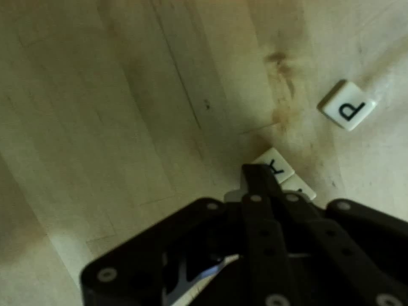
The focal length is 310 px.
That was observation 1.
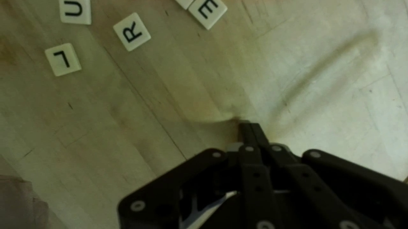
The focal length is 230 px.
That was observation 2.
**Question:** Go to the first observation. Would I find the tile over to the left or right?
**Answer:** right

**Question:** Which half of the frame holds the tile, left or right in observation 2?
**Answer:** left

